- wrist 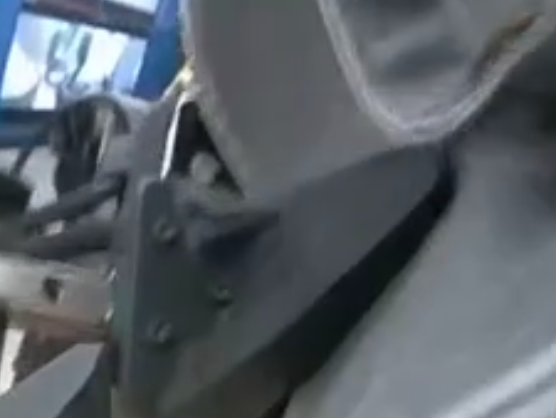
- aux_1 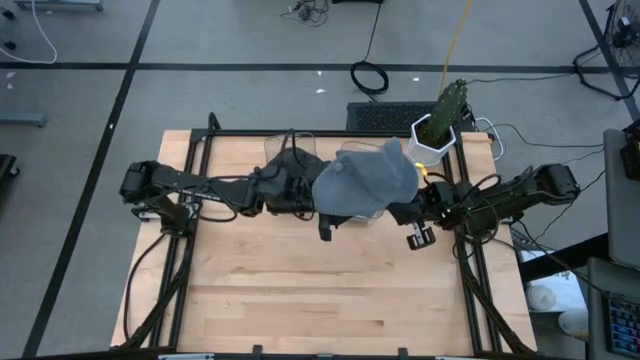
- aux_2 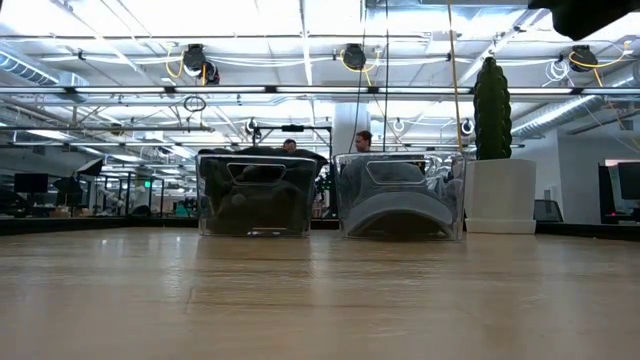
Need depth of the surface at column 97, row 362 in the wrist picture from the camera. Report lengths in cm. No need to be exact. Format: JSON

{"result_cm": 10}

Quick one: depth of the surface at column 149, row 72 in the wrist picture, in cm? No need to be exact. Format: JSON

{"result_cm": 142}

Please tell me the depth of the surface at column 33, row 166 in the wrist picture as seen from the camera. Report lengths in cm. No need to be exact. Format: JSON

{"result_cm": 19}

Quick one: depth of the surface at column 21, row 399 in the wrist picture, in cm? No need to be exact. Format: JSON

{"result_cm": 8}

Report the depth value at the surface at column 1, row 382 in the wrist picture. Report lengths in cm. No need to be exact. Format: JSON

{"result_cm": 16}

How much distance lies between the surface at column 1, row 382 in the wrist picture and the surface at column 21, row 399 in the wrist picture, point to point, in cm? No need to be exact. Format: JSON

{"result_cm": 9}

